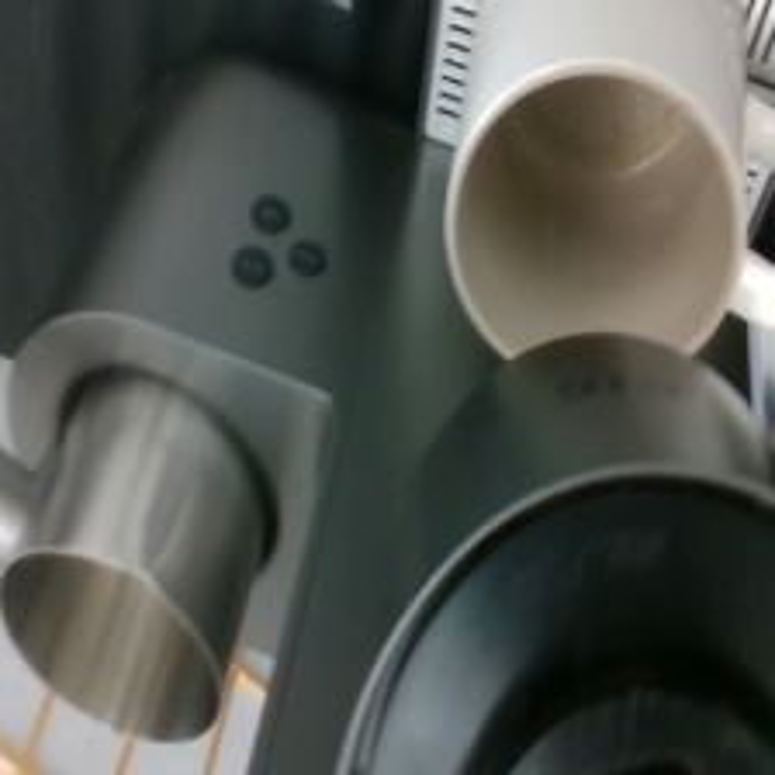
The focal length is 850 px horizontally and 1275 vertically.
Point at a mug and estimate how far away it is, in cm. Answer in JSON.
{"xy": [596, 185], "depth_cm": 35.5}
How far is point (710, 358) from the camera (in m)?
0.344
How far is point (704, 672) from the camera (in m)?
0.136
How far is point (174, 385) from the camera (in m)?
0.330
